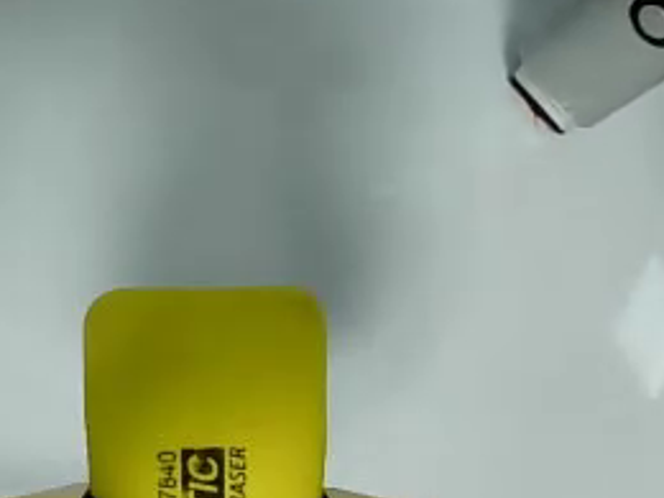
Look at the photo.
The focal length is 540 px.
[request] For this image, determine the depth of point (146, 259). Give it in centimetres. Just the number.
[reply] 19.2
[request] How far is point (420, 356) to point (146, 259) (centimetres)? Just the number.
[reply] 11.4
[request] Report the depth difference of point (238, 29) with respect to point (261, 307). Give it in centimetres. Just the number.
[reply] 11.4
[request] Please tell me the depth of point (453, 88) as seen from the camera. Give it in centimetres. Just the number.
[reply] 23.5
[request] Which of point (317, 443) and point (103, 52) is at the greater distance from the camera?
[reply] point (103, 52)
